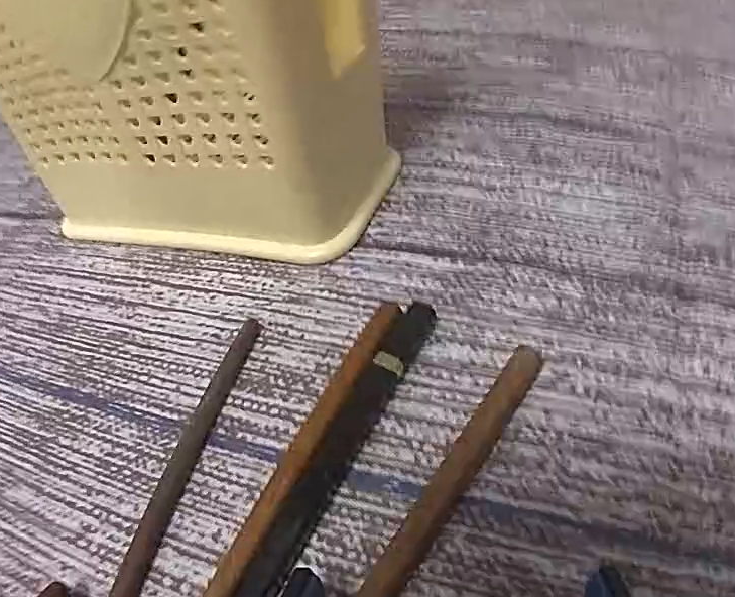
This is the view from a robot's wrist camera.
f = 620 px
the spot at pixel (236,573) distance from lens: 126 mm.
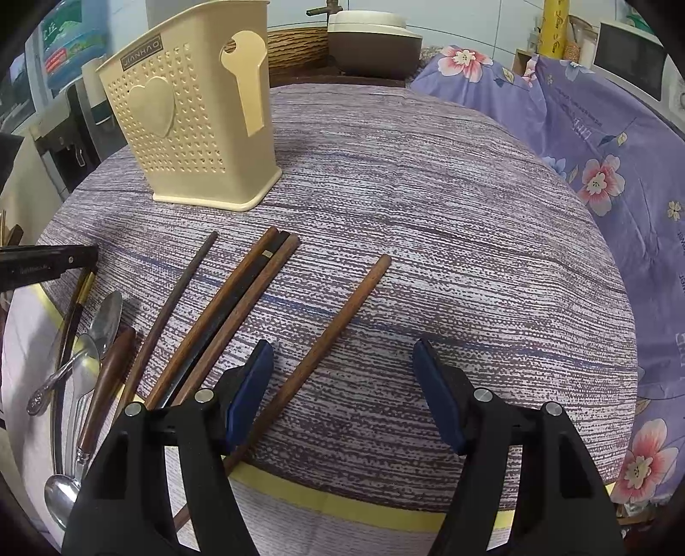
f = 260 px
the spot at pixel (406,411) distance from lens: 104 mm.
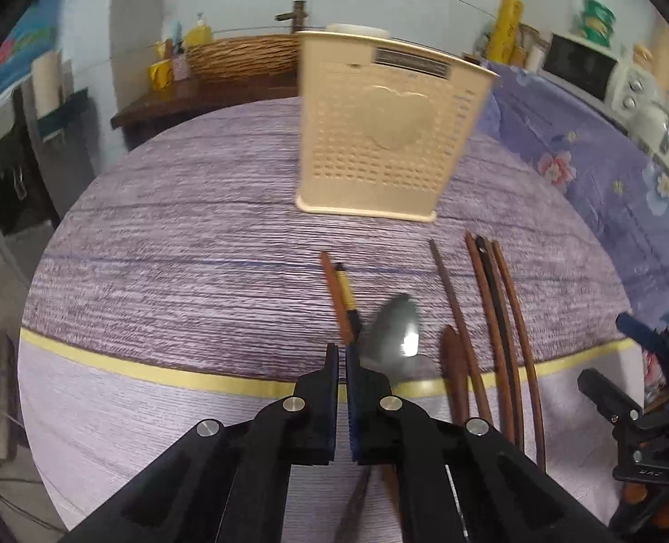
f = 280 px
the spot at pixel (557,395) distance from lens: 143 mm.
